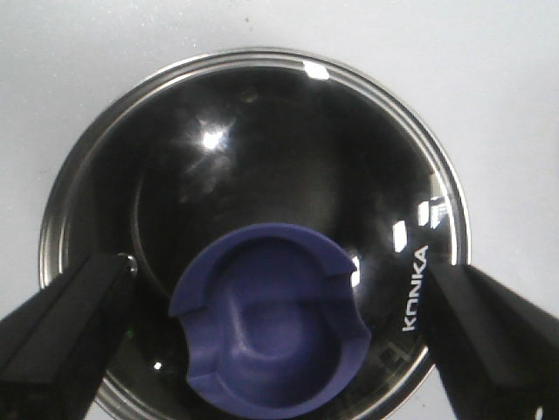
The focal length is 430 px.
Tell me if the point at x=128, y=238 is beyond 4 inches from the camera.
1: Yes
2: No
1
The point at x=459, y=338 or the point at x=475, y=205, which one's closer?
1: the point at x=459, y=338
2: the point at x=475, y=205
1
Work out which of the point at x=192, y=114 and the point at x=537, y=287 is closer to the camera.
1: the point at x=537, y=287
2: the point at x=192, y=114
2
Checking: how far is the point at x=333, y=339 from my camera right now?
1: 5 inches
2: 8 inches
1
Depth of the point at x=370, y=66 from the viewer?
1: 5 inches
2: 10 inches
2
